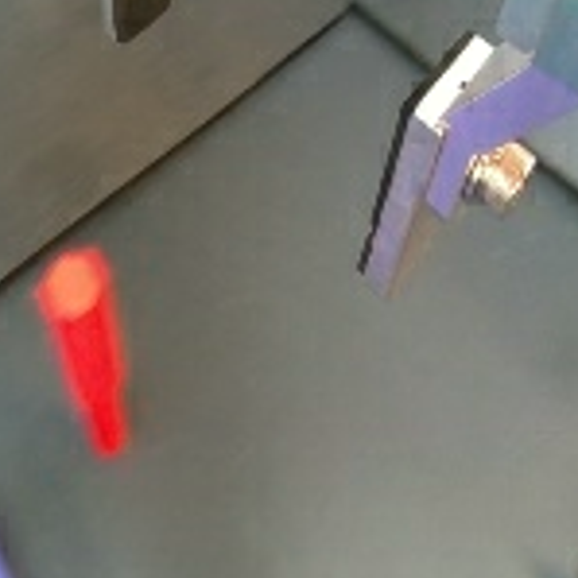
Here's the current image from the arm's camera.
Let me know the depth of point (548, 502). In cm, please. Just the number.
31
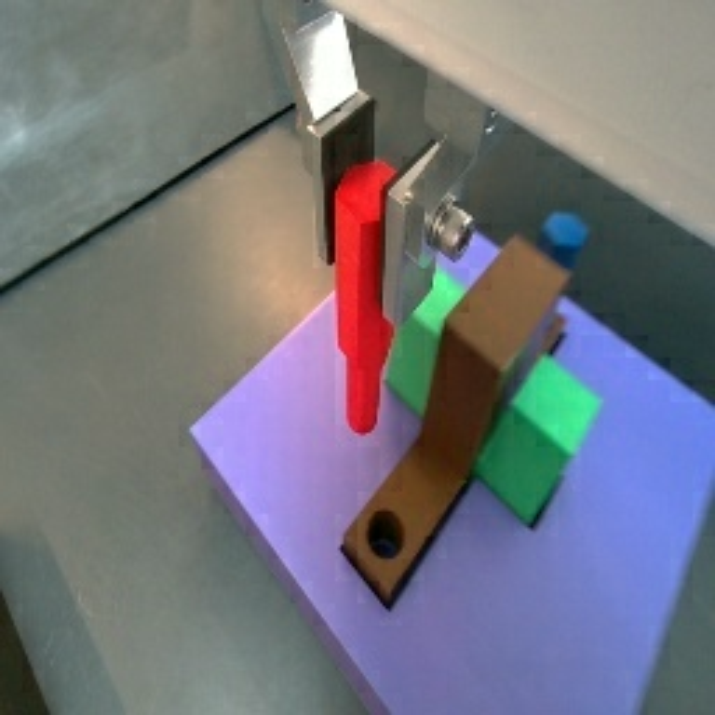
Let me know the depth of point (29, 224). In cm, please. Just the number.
37
